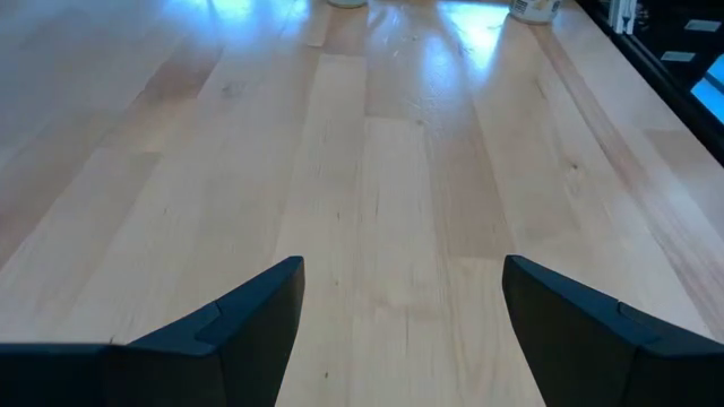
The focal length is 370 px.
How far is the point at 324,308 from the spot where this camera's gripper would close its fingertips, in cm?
9.3

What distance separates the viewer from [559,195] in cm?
25.4

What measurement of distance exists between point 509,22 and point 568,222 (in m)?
0.31

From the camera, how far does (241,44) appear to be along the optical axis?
366mm

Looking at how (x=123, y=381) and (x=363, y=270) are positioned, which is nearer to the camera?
(x=123, y=381)

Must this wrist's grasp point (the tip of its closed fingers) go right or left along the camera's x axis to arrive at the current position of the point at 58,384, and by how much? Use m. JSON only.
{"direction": "left", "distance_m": 0.042}

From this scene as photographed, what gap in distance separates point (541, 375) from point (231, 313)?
7.2 cm

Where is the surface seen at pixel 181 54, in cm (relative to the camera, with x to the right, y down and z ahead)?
(-17.6, -14.6, 34.8)

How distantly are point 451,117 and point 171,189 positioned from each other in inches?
8.62

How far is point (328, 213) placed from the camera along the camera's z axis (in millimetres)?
231

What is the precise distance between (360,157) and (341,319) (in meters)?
0.12

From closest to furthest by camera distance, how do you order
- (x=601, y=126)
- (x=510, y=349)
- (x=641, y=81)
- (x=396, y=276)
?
(x=510, y=349)
(x=396, y=276)
(x=601, y=126)
(x=641, y=81)

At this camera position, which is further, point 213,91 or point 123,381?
point 213,91

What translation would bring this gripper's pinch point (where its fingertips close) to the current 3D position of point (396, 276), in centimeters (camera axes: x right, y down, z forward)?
(0.7, 1.9, 9.5)

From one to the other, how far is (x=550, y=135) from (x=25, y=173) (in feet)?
1.25

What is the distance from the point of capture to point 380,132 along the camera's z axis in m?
0.29

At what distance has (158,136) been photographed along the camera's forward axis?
0.27m

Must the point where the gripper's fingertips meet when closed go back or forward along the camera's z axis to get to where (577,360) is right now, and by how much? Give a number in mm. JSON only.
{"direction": "back", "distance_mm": 37}

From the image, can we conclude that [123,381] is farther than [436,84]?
No

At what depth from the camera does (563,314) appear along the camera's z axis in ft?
0.25

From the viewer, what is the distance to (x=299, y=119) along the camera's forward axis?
29.2 centimetres

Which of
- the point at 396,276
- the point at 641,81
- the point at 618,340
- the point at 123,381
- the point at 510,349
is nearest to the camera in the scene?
the point at 123,381

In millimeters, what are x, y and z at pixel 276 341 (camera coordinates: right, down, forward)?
(-21, 31, 84)

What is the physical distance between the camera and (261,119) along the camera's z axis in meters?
0.29

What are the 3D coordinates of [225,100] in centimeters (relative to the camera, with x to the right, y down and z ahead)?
(-11.6, -9.0, 30.4)

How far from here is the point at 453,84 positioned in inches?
13.40

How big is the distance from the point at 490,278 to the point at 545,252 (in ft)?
0.14
